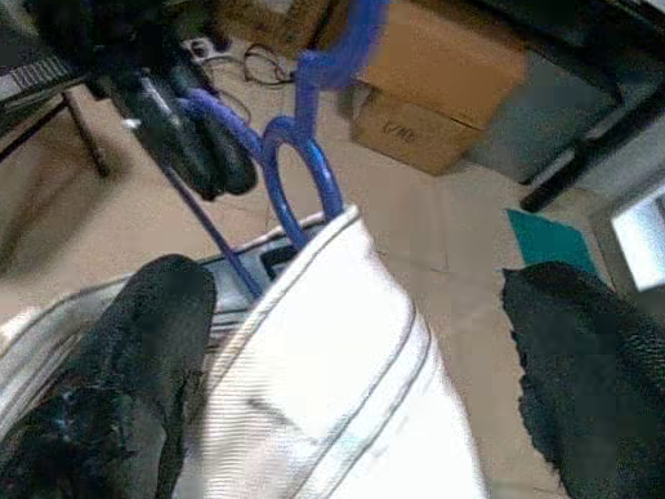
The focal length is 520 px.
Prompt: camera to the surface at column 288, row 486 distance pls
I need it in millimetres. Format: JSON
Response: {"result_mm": 98}

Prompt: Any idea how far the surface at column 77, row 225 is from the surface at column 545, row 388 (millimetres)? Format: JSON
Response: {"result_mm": 1012}

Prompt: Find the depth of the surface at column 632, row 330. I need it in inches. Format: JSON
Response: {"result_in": 2.8}

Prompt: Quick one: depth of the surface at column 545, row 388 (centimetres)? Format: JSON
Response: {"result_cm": 8.4}

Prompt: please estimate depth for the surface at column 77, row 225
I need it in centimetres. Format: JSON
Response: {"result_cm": 95.7}

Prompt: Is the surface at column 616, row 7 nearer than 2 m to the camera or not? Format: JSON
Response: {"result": true}

